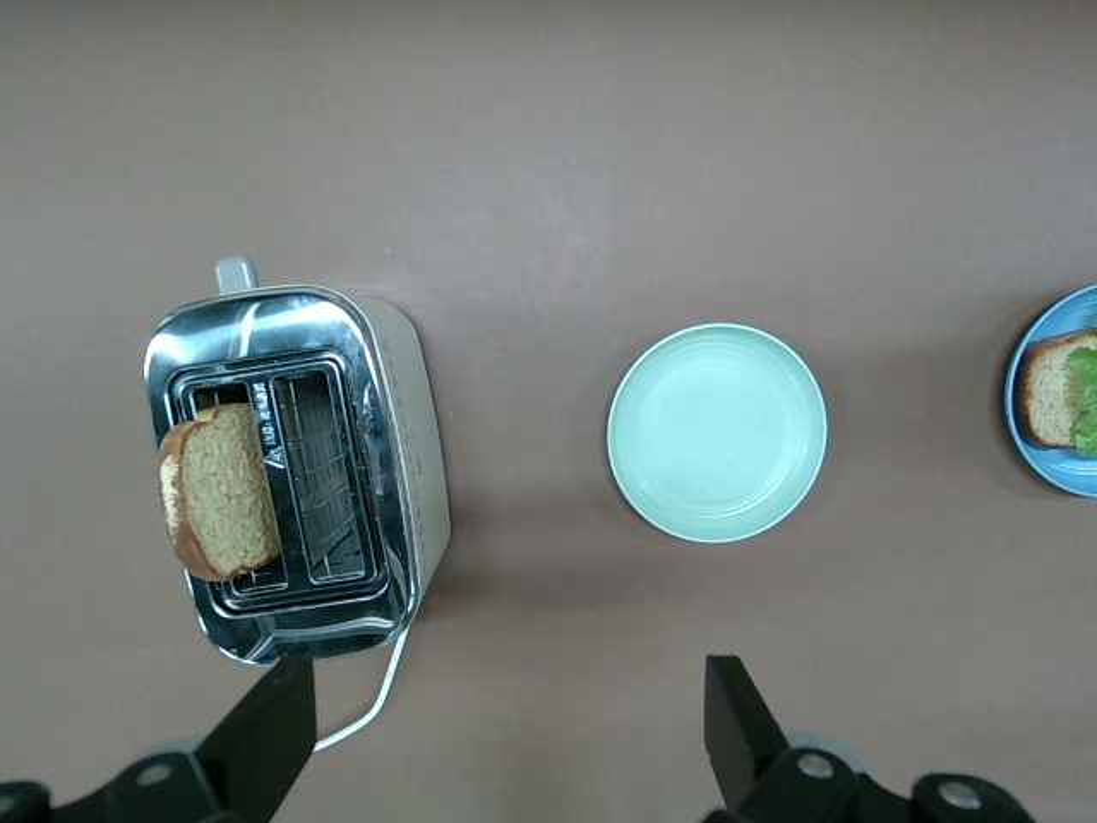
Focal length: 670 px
Determine the 3D coordinates of the toaster in the camera frame, defined as x right, y down, z forward, and express them in cm.
=> (-14.4, -3.5, 42.1)
Hey, could you tell me where the toast slice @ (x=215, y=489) sits relative to the gripper camera? Give me x, y, z in cm, with the axes defined as x right, y down, z forward.
=> (-20.8, 4.3, 40.5)
